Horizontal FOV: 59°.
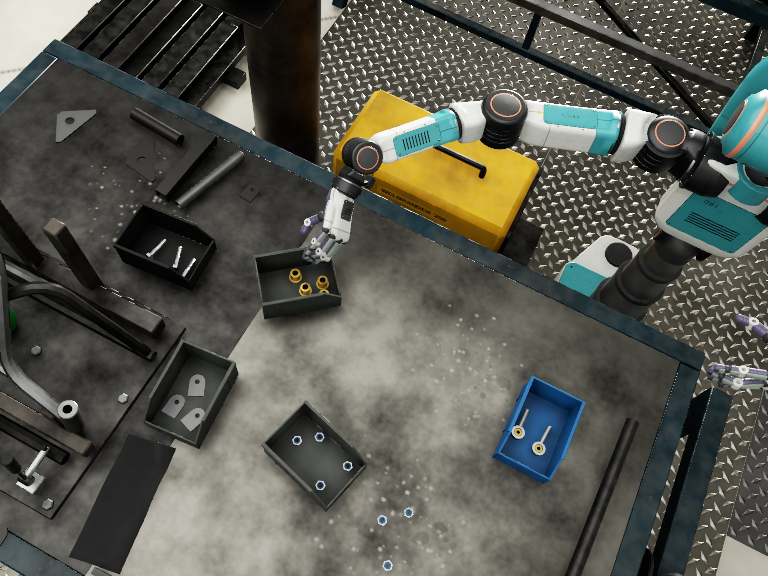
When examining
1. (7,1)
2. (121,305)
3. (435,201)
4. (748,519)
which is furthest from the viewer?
(7,1)

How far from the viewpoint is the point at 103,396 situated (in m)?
1.372

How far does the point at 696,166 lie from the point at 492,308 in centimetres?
51.7

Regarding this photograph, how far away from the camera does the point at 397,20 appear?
3187mm

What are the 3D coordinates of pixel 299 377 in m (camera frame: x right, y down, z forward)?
(-0.178, 0.188, 1.438)

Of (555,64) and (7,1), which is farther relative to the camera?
(7,1)

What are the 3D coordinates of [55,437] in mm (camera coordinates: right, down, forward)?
(-625, 284, 1301)

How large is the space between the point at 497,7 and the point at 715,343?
1.843 m

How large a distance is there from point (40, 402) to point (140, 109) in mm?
805

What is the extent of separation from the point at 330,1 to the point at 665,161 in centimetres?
223.6

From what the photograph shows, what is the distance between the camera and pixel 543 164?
2.913m

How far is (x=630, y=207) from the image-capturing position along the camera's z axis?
2860 mm

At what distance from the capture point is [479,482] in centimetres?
138.1

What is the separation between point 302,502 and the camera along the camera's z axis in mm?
1333

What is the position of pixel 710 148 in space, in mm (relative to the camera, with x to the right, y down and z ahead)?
(666, -285, 1394)

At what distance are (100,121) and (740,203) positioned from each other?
1476 mm

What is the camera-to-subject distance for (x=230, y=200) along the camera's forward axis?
5.263ft

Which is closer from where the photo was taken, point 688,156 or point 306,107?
point 688,156

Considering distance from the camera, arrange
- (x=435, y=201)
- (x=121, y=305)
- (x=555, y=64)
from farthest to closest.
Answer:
(x=555, y=64) → (x=435, y=201) → (x=121, y=305)

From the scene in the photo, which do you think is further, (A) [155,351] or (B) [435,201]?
(B) [435,201]

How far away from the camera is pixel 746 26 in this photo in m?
3.389

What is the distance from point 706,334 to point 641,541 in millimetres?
1509

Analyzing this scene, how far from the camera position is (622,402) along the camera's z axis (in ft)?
4.862
